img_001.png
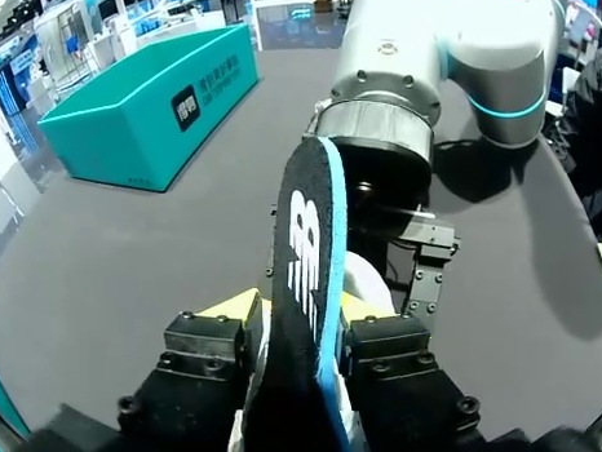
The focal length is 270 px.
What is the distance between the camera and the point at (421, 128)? Around 12.2 cm
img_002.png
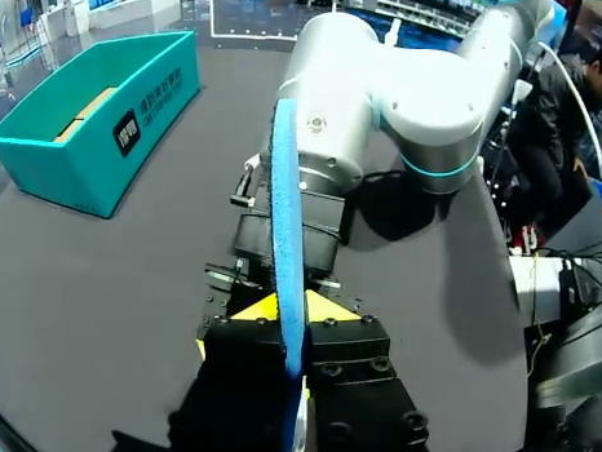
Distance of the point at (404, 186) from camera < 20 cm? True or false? False
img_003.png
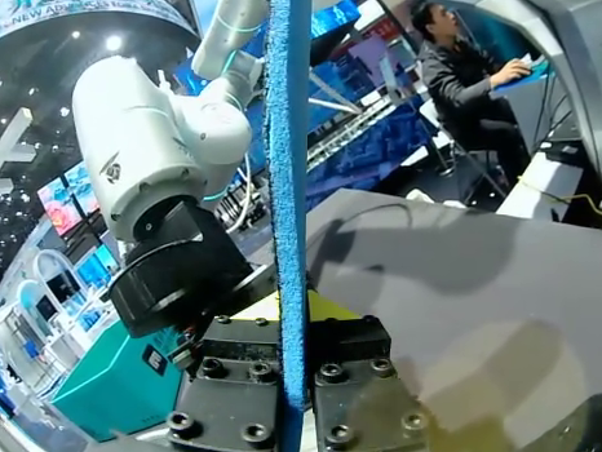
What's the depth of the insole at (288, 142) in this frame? Around 5.6 cm
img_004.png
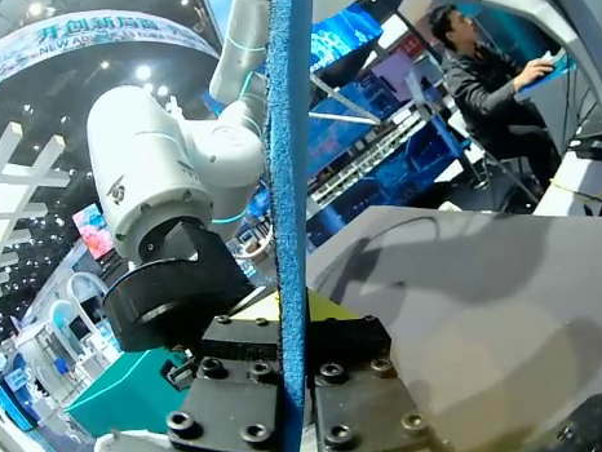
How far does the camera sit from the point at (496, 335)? Around 18.4 cm
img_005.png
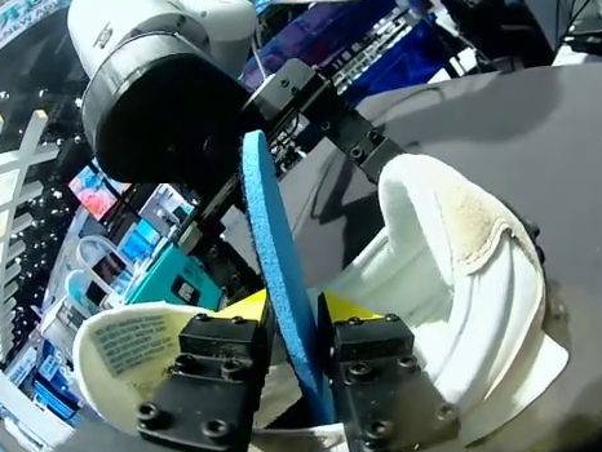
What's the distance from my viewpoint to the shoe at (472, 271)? Around 6.0 cm
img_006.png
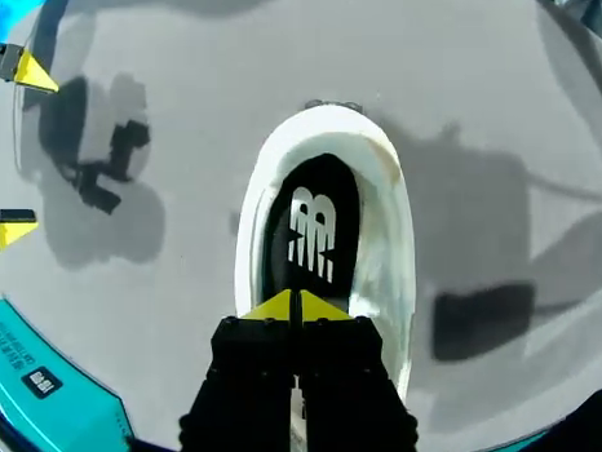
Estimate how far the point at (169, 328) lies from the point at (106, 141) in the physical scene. Around 19.5 cm
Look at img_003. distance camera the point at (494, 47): Around 133.9 cm
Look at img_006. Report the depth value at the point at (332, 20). Around 18.0 cm
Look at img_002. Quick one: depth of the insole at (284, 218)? Around 8.8 cm
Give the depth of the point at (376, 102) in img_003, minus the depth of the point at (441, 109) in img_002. 226.4 cm
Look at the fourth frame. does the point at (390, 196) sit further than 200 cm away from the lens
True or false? True
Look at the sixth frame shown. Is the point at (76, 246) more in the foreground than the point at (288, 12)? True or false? False
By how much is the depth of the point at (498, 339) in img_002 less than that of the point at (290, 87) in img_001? 23.8 cm
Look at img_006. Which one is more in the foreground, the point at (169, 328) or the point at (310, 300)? The point at (310, 300)
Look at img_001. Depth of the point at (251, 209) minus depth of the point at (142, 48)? Around -17.6 cm
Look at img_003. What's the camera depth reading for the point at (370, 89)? Around 237.0 cm
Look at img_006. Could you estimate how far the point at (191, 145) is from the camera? Around 20.6 cm
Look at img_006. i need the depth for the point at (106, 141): Around 21.5 cm
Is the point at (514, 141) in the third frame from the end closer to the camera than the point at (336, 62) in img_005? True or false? True
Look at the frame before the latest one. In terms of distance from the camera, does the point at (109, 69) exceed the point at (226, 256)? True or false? False
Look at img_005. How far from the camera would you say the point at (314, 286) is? Around 31.0 cm
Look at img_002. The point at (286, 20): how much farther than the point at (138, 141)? Around 296.8 cm
